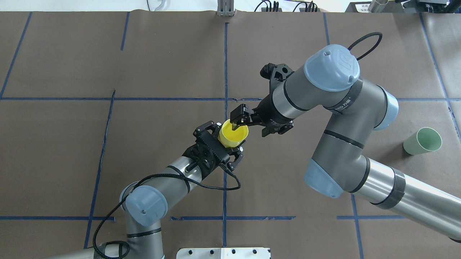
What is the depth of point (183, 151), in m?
0.828
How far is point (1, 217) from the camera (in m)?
0.748
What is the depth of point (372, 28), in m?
1.019
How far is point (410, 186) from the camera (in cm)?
44.3
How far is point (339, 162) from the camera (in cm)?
44.5
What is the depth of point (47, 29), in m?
1.000
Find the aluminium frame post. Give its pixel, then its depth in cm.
(225, 8), 99.2 cm
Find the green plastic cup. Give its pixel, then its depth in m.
(425, 139), 0.811 m
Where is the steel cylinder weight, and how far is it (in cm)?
(375, 6), 107.6 cm
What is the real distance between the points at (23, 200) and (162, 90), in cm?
54.0
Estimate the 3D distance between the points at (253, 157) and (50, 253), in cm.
65.1
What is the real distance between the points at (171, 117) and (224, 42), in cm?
36.6
